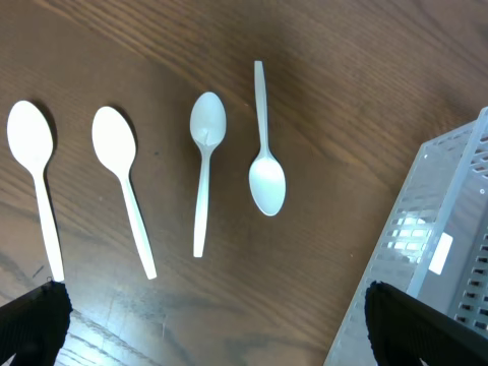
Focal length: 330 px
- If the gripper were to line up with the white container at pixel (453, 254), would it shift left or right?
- Right, I think.
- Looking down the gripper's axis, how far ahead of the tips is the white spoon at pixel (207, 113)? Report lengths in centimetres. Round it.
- It's 27 cm.
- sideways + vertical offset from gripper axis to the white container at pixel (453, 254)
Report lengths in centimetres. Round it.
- Shift 27 cm to the right and 16 cm down.
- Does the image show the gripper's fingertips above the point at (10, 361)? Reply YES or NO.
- YES.
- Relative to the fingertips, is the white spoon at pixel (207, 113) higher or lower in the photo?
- The white spoon at pixel (207, 113) is higher in the photo.
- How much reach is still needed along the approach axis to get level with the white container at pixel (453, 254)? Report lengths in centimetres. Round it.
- Still 22 cm.
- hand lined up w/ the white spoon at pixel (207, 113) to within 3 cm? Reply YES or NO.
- YES
